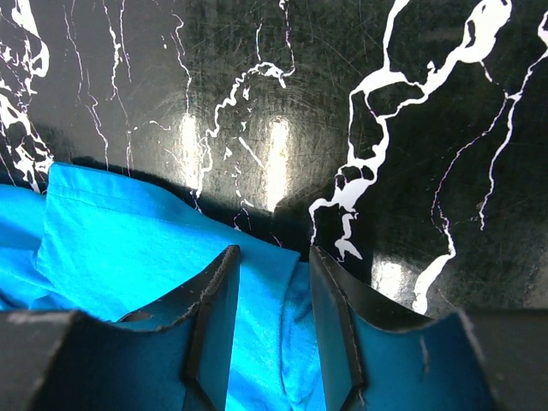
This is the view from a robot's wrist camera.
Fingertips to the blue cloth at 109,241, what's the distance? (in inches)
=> 4.1 inches
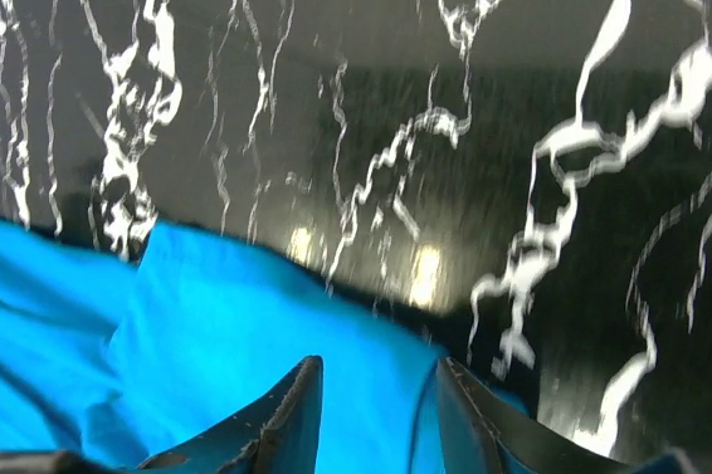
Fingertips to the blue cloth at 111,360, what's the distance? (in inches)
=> 7.0 inches
